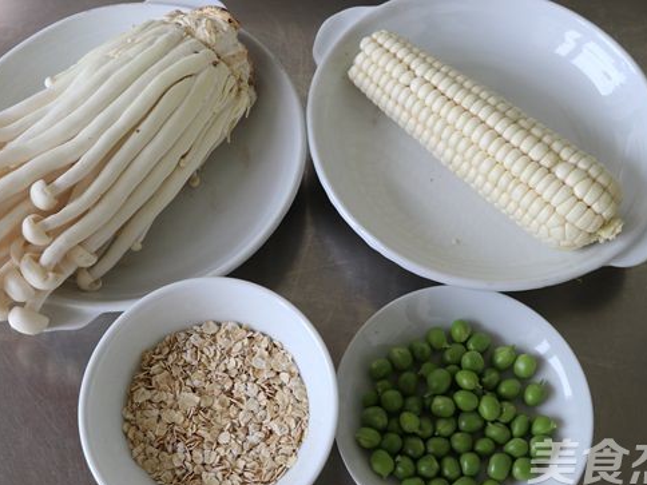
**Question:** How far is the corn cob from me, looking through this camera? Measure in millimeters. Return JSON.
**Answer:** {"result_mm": 496}

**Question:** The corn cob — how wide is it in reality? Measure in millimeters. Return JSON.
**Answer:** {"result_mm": 46}

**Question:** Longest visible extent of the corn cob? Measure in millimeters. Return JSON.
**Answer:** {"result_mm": 164}

